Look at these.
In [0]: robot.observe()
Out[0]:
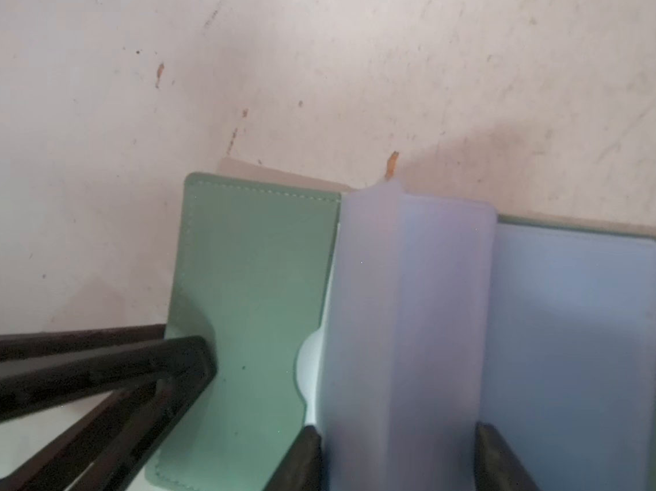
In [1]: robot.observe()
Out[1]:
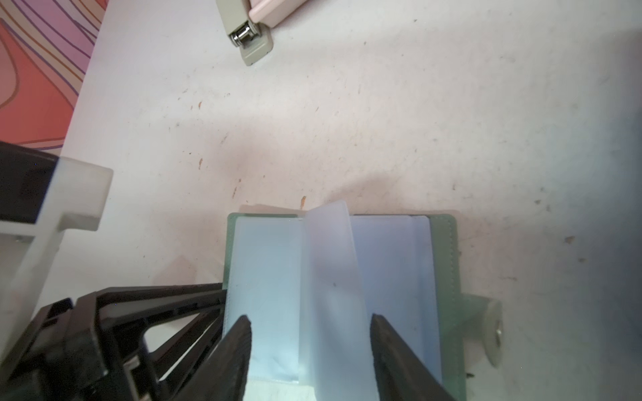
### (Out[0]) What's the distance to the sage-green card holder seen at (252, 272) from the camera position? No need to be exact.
6 in.

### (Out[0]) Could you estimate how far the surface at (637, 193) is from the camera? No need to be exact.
3 in.

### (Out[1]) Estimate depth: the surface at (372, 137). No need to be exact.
6 in.

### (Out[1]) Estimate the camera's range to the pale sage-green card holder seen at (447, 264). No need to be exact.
5 in.

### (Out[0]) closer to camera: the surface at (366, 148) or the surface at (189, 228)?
The surface at (366, 148).

